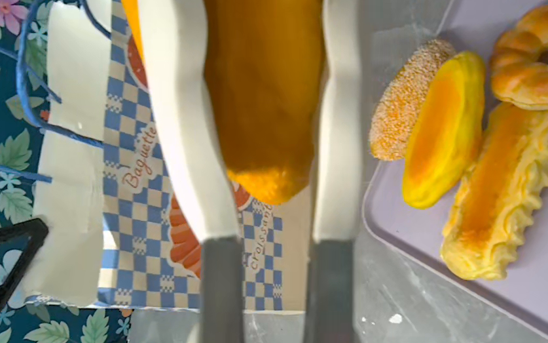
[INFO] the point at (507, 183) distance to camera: 34.3 centimetres.
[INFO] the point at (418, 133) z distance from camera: 39.6 centimetres.
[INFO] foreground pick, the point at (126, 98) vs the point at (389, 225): The point at (126, 98).
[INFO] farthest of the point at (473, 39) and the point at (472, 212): The point at (473, 39).
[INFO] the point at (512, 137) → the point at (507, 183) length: 3.6 centimetres.
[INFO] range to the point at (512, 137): 35.4 centimetres.
